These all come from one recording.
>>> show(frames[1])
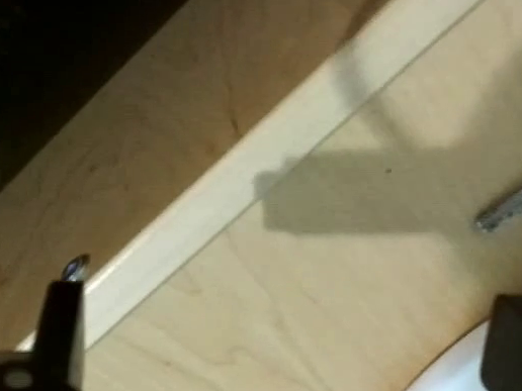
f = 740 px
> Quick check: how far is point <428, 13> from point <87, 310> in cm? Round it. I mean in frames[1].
14 cm
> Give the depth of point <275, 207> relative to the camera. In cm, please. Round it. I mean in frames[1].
Close to 24 cm.
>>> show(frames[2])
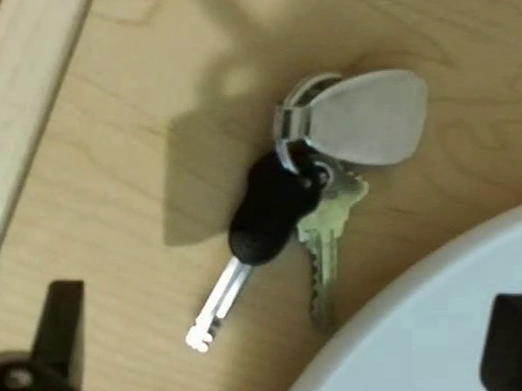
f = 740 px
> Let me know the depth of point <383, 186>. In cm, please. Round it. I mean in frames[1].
About 25 cm.
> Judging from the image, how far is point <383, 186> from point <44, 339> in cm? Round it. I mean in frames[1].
Just about 15 cm.
